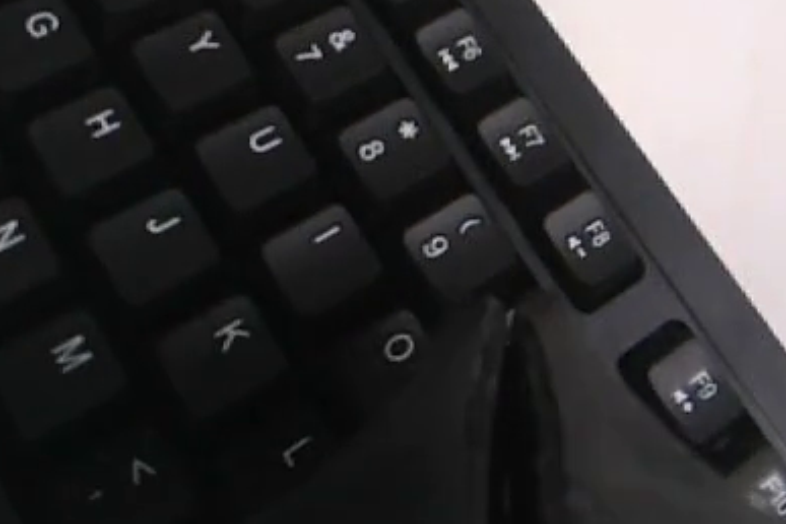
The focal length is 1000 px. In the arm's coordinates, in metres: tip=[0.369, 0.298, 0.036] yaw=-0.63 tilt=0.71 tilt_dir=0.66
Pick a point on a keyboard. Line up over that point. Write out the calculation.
Keyboard: pixel (212, 106)
Going straight down, the gripper lands at: (449, 427)
Error right in the picture ≈ -0.039 m
Error up in the picture ≈ 0.047 m
Picture right, in the arm's axes = (cos(yaw), sin(yaw)) = (cos(-0.63), sin(-0.63)) = (0.808, -0.589)
Picture up, in the arm's axes = (-sin(yaw), cos(yaw)) = (0.589, 0.808)
Move = error right × picture right + error up × picture up = -0.039 × (0.808, -0.589) + 0.047 × (0.589, 0.808) = (-0.004, 0.061) m
Goal = tip + move = (0.369, 0.298) + (-0.004, 0.061) = (0.365, 0.359) m
Length of the move = √((-0.004)² + 0.061²) = 0.061 m
Lined up before the move (within 0.02 m)? 0.061 ≥ 0.02, so no
